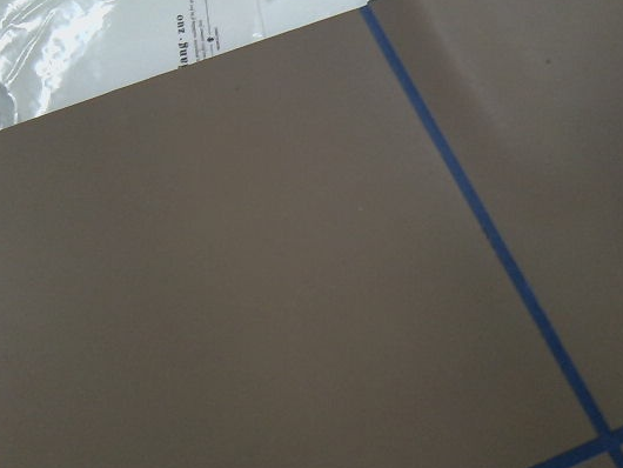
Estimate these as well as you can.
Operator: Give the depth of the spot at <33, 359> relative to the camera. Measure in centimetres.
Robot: about 38.9 cm
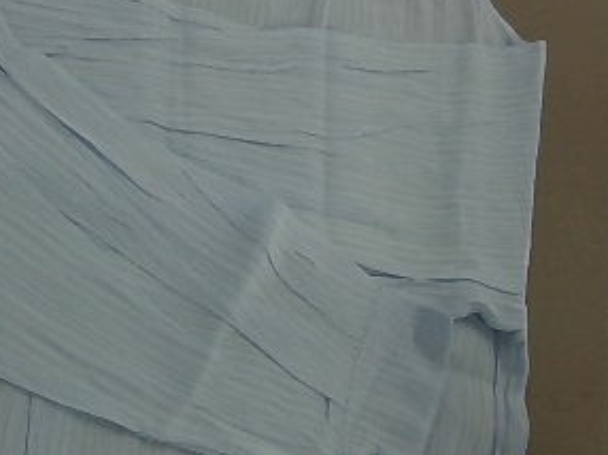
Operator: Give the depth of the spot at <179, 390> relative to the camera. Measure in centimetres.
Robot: about 44.3 cm
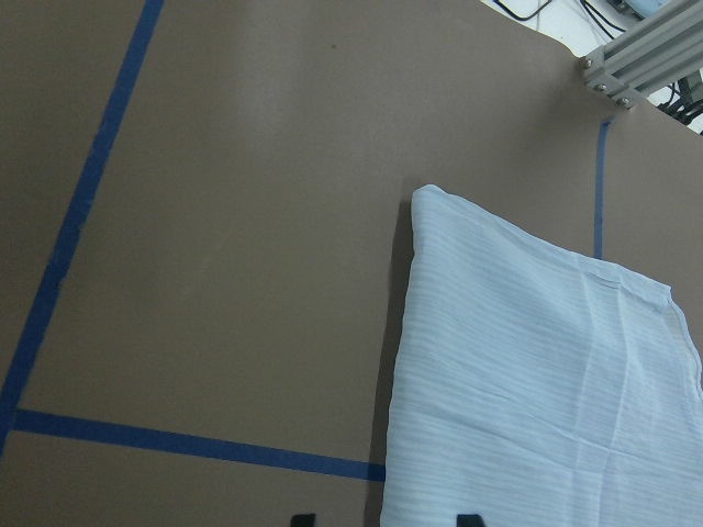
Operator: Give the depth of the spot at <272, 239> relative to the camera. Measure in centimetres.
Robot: about 32.2 cm
